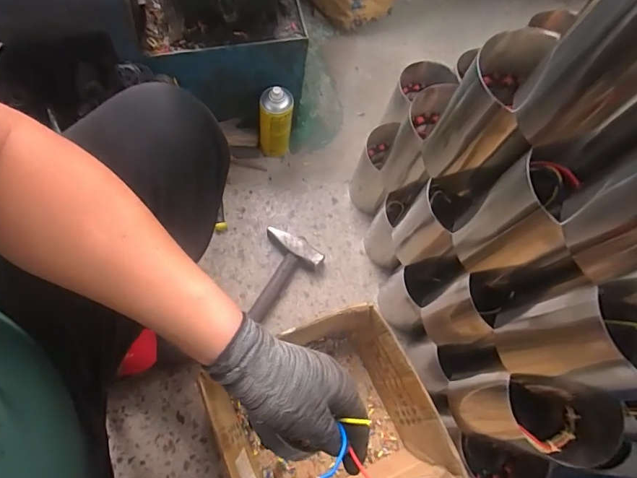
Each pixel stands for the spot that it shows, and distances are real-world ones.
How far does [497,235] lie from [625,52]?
0.703 feet

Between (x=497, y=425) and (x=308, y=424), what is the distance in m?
0.348

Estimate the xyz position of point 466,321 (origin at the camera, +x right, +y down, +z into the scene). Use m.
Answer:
(0.192, 0.111, 0.601)

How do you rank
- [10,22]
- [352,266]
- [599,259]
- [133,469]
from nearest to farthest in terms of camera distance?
[599,259]
[10,22]
[133,469]
[352,266]

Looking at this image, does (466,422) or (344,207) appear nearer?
(466,422)

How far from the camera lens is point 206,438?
0.711 m

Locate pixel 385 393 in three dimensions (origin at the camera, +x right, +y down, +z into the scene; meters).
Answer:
(0.105, 0.258, 0.732)

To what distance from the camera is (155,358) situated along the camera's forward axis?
25.83 inches

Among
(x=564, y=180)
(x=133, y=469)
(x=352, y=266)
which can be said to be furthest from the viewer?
(x=352, y=266)

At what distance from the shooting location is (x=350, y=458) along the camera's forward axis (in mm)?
380

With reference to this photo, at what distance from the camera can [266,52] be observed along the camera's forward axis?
70.5 centimetres

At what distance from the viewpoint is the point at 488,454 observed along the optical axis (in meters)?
0.708

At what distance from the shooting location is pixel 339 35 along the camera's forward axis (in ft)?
3.462

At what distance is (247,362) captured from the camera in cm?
31.4

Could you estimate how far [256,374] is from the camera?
31.7cm

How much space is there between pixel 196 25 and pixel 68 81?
0.306m

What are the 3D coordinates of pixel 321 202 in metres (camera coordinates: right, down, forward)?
(0.000, -0.077, 0.896)

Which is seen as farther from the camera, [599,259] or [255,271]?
[255,271]

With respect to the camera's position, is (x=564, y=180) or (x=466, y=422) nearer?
(x=564, y=180)

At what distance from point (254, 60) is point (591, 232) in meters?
0.557

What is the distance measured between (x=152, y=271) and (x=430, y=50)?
0.972m

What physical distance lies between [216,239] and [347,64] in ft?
1.733

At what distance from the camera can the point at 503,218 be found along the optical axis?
0.492 meters
